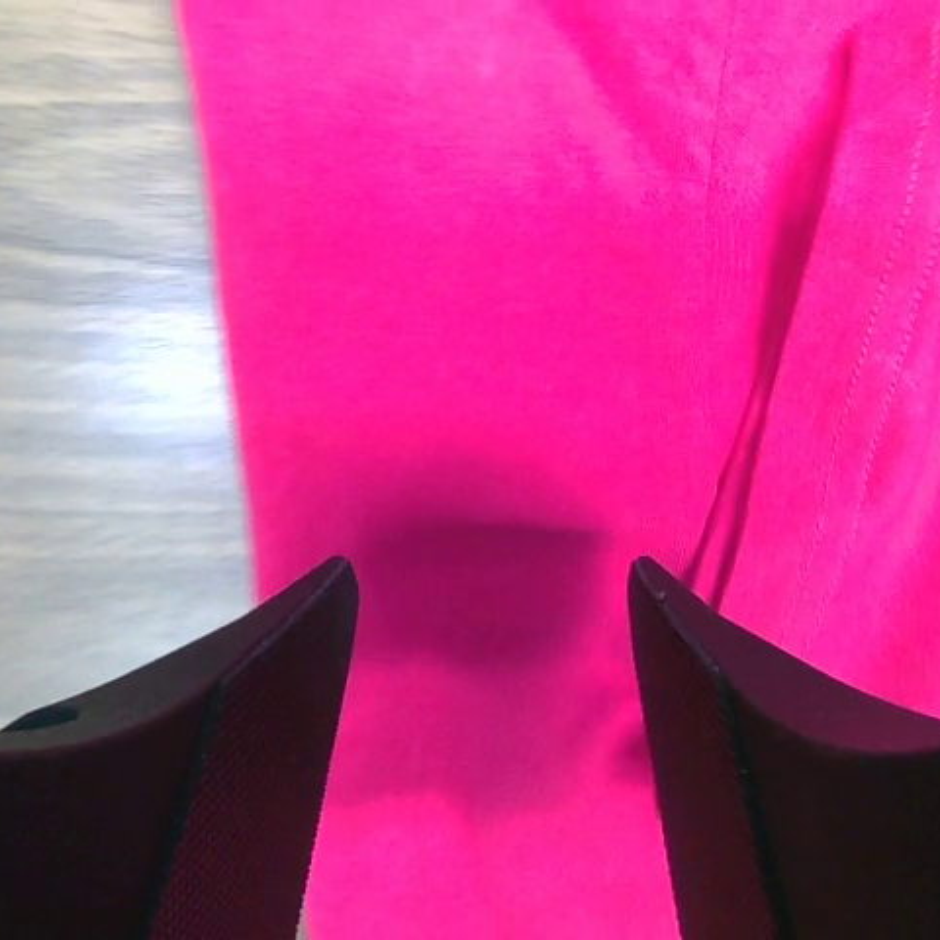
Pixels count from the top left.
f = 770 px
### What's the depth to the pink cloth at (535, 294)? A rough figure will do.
Around 16 cm.

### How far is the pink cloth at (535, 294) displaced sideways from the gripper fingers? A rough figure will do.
1 cm right, more or less.

